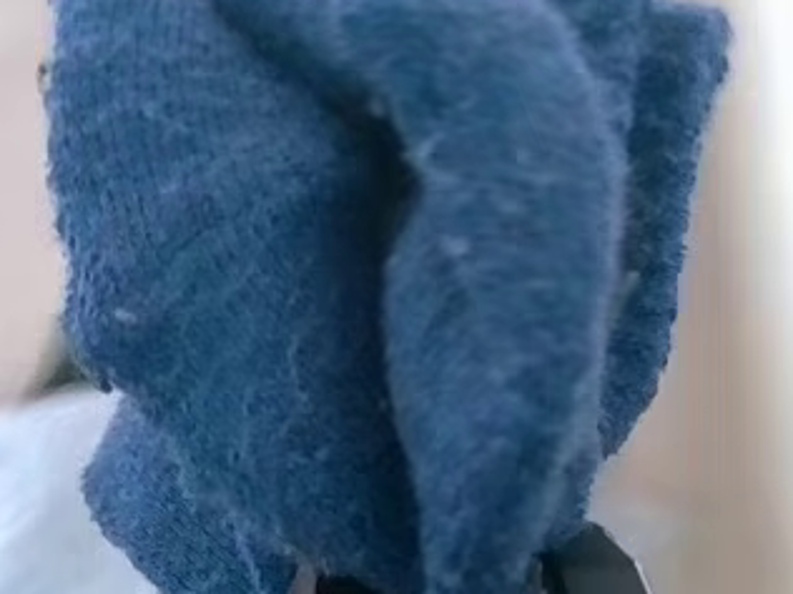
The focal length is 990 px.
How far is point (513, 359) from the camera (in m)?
0.062
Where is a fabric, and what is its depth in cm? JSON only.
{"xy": [475, 146], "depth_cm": 6.5}
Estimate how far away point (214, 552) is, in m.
0.096
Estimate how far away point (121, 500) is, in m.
0.103
